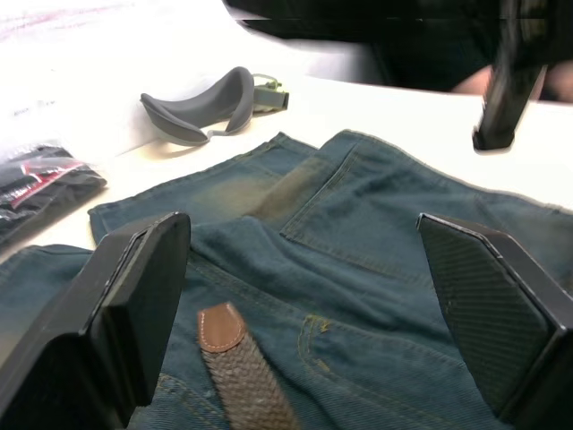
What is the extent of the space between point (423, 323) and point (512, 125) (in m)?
0.119

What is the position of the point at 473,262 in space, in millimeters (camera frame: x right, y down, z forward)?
(40, 10, 75)

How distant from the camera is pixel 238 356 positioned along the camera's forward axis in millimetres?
217

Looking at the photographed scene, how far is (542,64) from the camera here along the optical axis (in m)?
0.118

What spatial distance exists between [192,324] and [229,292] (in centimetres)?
3.5

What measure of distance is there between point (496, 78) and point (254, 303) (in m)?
0.194

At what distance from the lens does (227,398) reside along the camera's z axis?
19.7 cm

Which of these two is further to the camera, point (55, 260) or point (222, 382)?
point (55, 260)

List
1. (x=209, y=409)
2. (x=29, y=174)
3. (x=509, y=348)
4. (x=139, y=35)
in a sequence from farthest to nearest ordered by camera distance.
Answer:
(x=139, y=35) > (x=29, y=174) > (x=209, y=409) > (x=509, y=348)

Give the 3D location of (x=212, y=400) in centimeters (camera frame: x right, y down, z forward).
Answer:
(-4.1, 10.5, 19.7)

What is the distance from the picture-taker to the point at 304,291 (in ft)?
0.822

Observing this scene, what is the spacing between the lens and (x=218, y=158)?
0.512 meters

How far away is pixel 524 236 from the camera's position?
26.2cm

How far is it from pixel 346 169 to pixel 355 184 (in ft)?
0.108

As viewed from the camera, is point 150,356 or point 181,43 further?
point 181,43

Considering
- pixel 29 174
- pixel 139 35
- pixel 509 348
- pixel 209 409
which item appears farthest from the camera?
pixel 139 35

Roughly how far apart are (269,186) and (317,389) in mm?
254

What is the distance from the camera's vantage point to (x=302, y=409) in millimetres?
185

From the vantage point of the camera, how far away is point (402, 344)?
0.657ft

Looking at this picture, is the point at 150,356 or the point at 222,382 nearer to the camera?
the point at 150,356

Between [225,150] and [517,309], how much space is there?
19.66 inches

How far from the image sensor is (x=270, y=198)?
37.8 centimetres

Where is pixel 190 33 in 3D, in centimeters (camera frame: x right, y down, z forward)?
(-16.0, -30.3, 58.5)
